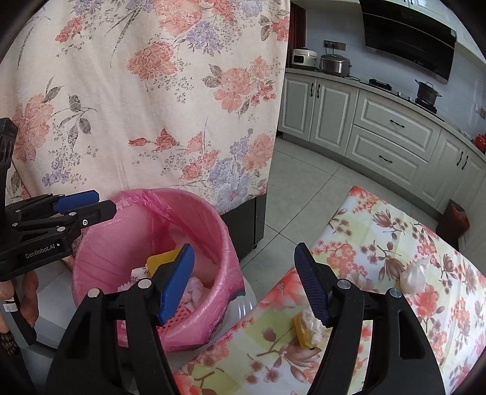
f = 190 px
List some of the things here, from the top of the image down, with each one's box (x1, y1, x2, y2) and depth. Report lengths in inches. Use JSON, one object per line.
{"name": "white rice cooker", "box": [291, 48, 317, 70], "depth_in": 52.8}
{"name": "white kitchen cabinet", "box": [278, 73, 317, 141], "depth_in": 56.8}
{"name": "white kitchen cabinet", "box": [309, 78, 358, 155], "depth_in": 50.3}
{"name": "white kitchen cabinet", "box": [345, 125, 427, 192], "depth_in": 45.9}
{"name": "pink trash bin", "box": [72, 188, 245, 352], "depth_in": 12.3}

